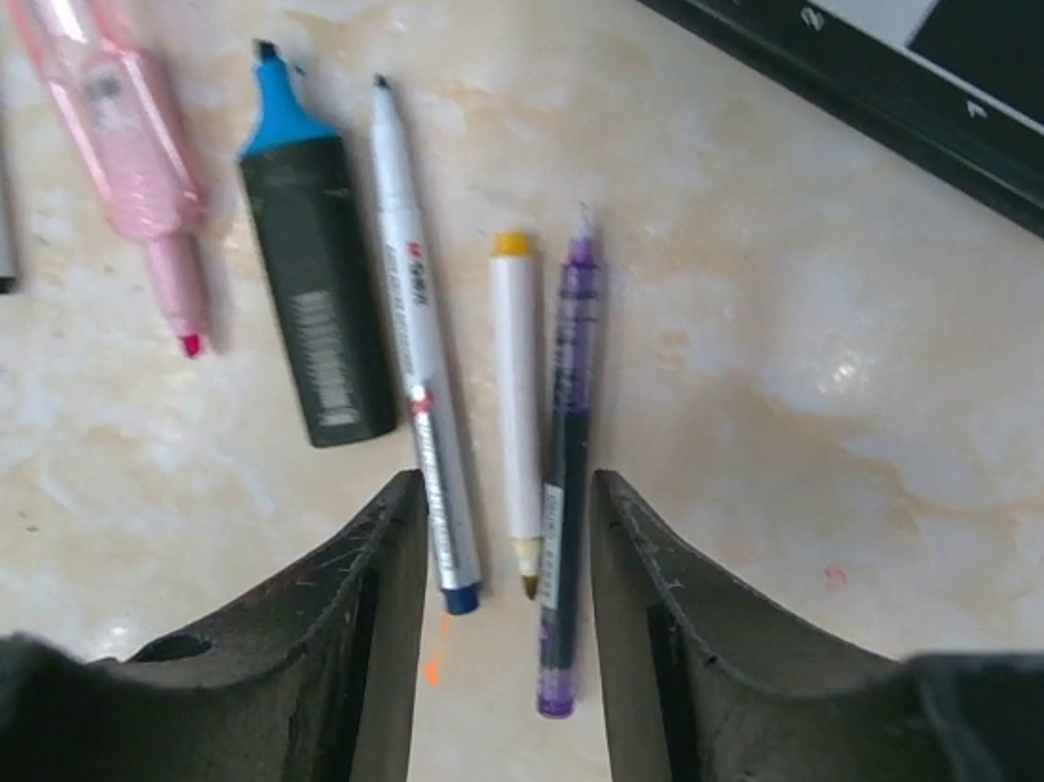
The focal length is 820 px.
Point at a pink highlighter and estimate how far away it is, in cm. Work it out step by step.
Position in the image: (97, 71)
Endpoints: (76, 144), (169, 100)
Span in pixels = √((169 - 76)² + (144 - 100)²) = 103 px
Real span ≈ 2.7 cm
Depth = focal length · real span / span in pixels = 820 · 2.7 / 103 = 21.5 cm
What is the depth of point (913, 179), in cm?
17.6
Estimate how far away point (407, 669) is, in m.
0.112
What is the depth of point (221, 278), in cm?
21.8
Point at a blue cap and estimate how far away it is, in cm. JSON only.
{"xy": [462, 602], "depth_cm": 20.3}
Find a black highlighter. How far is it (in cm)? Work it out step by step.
Position in the image: (293, 156)
Endpoints: (263, 43), (362, 438)
Span in pixels = √((362 - 263)² + (438 - 43)²) = 407 px
Real span ≈ 9.9 cm
Depth = focal length · real span / span in pixels = 820 · 9.9 / 407 = 19.9 cm
